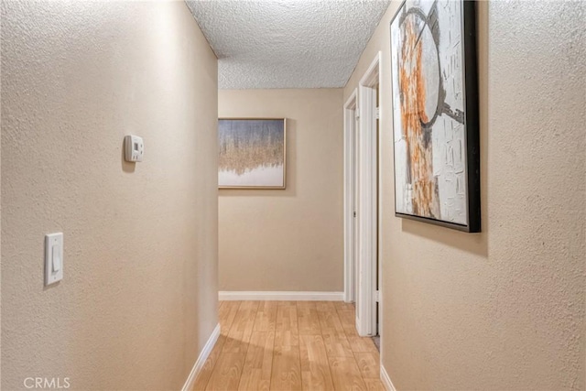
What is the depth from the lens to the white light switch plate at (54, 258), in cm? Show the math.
Edges: (54, 233), (53, 283)
True span across the view ≈ 12.6 cm
Span in pixels = √((54 - 53)² + (283 - 233)²) = 50 px
Focal length ≈ 370 px
Distance = focal length × true span / span in pixels = 370 × 12.6 / 50 = 93.2 cm
